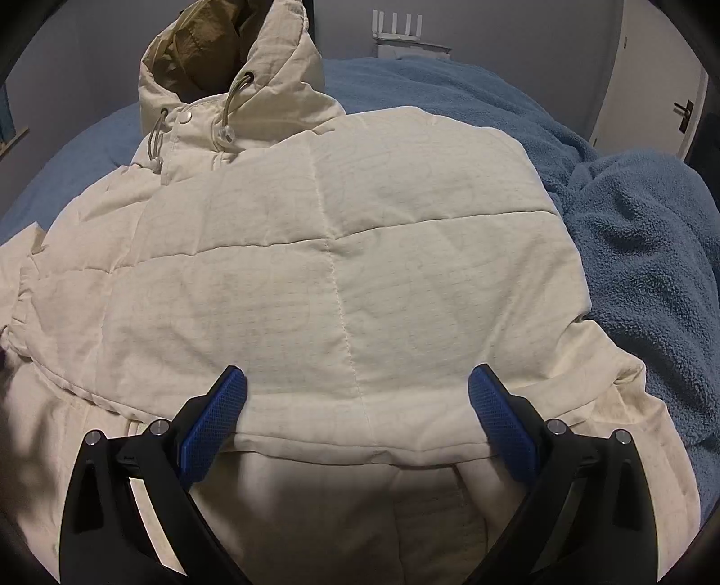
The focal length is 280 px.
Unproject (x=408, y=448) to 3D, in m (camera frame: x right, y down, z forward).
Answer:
(0.017, 0.053, 0.085)

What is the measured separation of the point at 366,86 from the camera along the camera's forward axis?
13.53 inches

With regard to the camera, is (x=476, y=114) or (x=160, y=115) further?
(x=476, y=114)

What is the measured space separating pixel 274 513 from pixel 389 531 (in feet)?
0.142

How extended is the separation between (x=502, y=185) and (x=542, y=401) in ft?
0.369

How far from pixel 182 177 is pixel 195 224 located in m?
0.105

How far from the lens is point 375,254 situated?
0.122m

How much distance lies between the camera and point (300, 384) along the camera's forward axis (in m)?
0.102

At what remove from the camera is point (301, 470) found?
0.283ft

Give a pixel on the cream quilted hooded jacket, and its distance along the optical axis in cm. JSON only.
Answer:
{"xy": [314, 251], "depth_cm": 12.7}

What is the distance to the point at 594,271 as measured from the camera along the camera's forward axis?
0.152 metres

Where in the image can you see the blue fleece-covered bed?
[630,216]

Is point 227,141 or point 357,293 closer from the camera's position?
point 357,293

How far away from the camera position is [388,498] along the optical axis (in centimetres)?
8.2

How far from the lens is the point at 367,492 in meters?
0.082

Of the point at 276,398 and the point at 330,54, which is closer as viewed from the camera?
the point at 276,398

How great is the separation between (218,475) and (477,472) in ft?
0.326

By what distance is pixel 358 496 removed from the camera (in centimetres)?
8.1

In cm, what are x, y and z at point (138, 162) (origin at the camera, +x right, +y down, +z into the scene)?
(-25.2, -15.1, 21.9)
